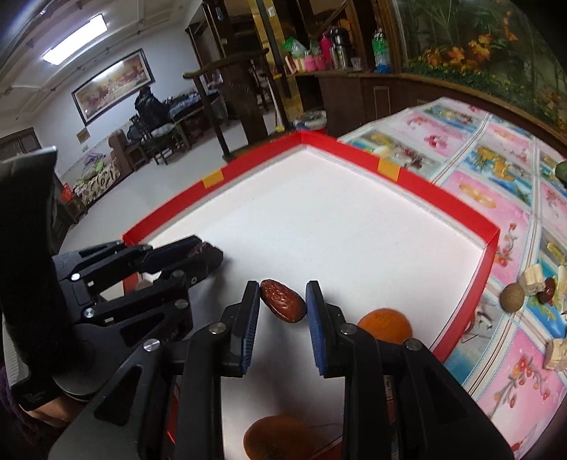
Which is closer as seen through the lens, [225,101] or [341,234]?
[341,234]

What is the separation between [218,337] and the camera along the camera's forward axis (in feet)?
0.24

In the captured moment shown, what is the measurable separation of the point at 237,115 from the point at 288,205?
975 millimetres

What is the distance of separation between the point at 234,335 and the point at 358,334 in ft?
0.16

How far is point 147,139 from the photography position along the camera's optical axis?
2666 millimetres

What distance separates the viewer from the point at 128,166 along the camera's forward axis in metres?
3.15

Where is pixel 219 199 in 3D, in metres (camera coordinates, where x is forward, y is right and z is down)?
(0.242, -0.070, -0.039)

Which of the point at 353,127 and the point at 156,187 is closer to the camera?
the point at 353,127

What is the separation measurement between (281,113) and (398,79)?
0.77 m

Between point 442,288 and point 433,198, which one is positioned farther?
point 433,198

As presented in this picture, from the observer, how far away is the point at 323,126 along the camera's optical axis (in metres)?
1.62

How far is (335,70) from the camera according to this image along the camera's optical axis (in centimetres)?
122.3

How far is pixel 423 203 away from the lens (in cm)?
17.1

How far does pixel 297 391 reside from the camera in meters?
0.10

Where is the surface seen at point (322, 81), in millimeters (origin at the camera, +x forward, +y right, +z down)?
(1292, 303, -1114)

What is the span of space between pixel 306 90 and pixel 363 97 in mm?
803

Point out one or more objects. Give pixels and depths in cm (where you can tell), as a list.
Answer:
- round brown fruit (512,297)
- glossy brown-red date (284,301): 11.6 cm
- tray floor (354,230): 17.1 cm

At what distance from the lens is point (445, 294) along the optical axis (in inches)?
4.54
